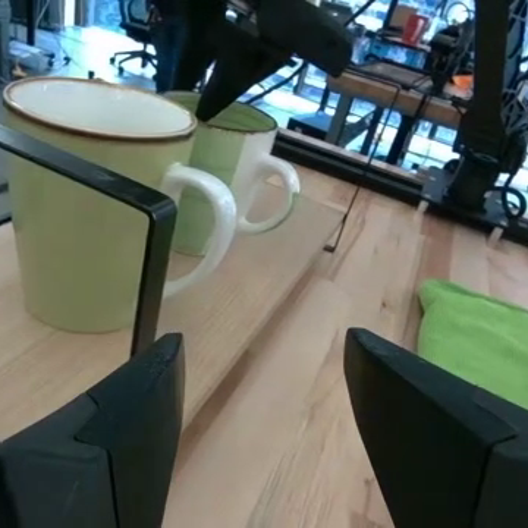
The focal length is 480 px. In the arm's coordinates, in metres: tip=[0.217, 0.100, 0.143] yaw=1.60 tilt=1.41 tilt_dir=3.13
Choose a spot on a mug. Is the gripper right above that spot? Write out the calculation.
Mug: pixel (78, 247)
Going straight down, the gripper lands: below the picture
Error right in the picture ≈ -0.070 m
Error up in the picture ≈ 0.125 m
Picture right, in the arm's axes = (cos(yaw), sin(yaw)) = (cos(1.60), sin(1.60)) = (-0.029, 1.000)
Picture up, in the arm's axes = (-sin(yaw), cos(yaw)) = (-1.000, -0.029)
Move = error right × picture right + error up × picture up = -0.070 × (-0.029, 1.000) + 0.125 × (-1.000, -0.029) = (-0.123, -0.074) m
New position = tip + move = (0.217, 0.100) + (-0.123, -0.074) = (0.094, 0.026) m
Length of the move = √((-0.123)² + (-0.074)²) = 0.144 m
Lined up (within 0.02 m)? 0.144 ≥ 0.02, so no
